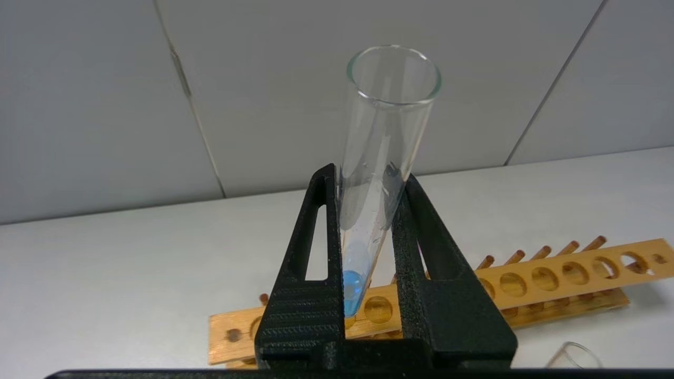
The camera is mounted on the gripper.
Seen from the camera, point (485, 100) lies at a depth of 39.0 centimeters.
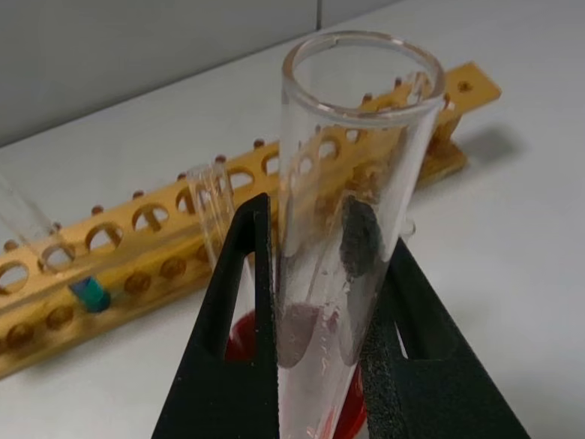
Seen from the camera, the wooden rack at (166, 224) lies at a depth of 29.7 centimeters.
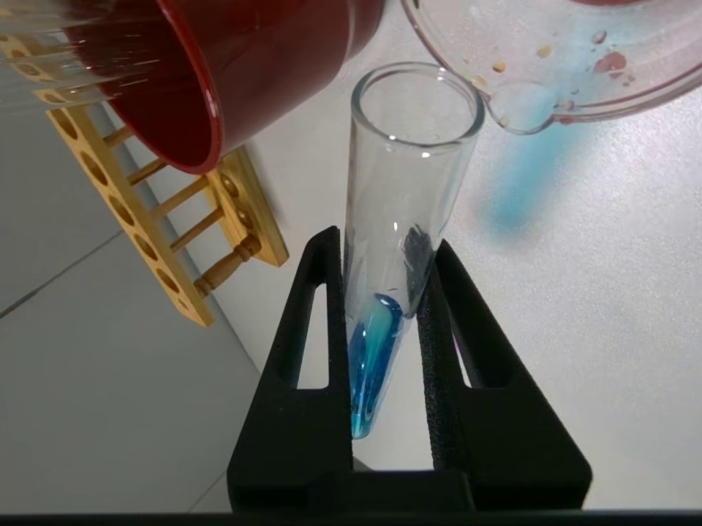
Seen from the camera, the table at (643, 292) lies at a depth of 18.8 centimeters.
